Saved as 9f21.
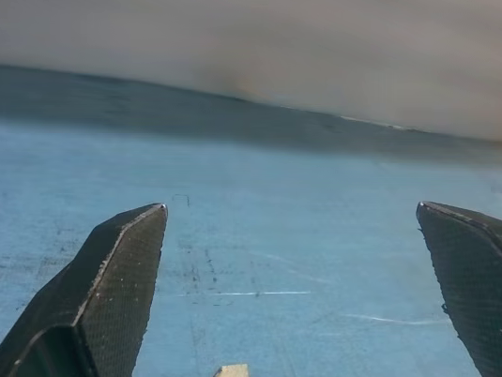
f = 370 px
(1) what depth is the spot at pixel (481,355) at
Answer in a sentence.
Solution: In camera coordinates, the spot at pixel (481,355) has a depth of 7.8 cm.
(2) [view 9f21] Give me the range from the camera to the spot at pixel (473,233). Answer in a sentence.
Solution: The spot at pixel (473,233) is at a depth of 8.0 cm.
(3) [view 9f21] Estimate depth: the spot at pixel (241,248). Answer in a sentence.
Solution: Along the camera's viewing axis, the spot at pixel (241,248) is 28.5 cm out.
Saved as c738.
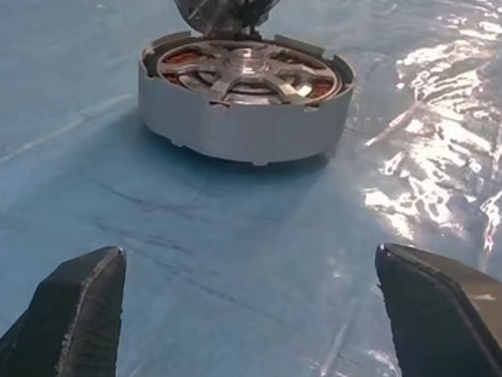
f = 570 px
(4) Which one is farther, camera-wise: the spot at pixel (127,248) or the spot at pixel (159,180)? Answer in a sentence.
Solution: Comparing the spot at pixel (127,248) with the spot at pixel (159,180), the object at greater depth is the spot at pixel (159,180).
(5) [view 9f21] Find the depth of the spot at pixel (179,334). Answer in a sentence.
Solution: The spot at pixel (179,334) appears at a camera distance of 20.2 cm.
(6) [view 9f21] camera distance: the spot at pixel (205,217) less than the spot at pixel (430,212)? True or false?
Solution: false
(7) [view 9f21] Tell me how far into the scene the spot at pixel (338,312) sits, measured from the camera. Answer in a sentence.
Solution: The z-distance from the camera to the spot at pixel (338,312) is 24.6 cm.
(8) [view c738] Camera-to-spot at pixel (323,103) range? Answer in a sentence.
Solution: The spot at pixel (323,103) appears at a camera distance of 21.6 cm.
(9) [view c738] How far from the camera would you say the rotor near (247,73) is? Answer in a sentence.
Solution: Along the camera's viewing axis, the rotor near (247,73) is 22.9 cm out.
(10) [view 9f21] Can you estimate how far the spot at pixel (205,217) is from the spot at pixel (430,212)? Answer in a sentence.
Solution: Measured in 3D, the distance from the spot at pixel (430,212) to the spot at pixel (205,217) is 23.0 cm.
